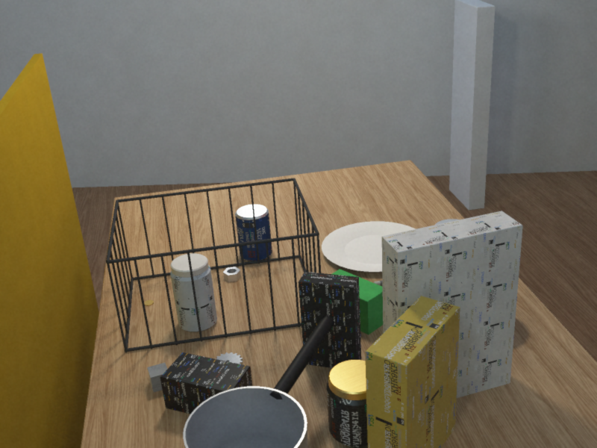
[request] How far back from the lens is the surface at (265, 203) in feet?
[reply] Approximately 6.2 ft.
[request] How much distance separates the camera from the can at (248, 231) in feet?
[reply] Approximately 5.1 ft.
[request] Any idea how far the can at (248, 231) is from the nut at (232, 274) in feet?
[reply] Approximately 0.3 ft.
[request] Not the pixel distance, the real one: how far is the surface at (265, 203) from the cube at (155, 375) in feet?
[reply] Approximately 2.5 ft.
[request] camera to the box at (335, 305) distance pls
[feet]
[reply] Approximately 3.9 ft.
[request] What's the depth to the cube at (155, 375) in feet?
[reply] Approximately 3.9 ft.
[request] Straight-line distance, the surface at (480, 401) to the box at (335, 305) in feet?
[reply] Approximately 0.9 ft.
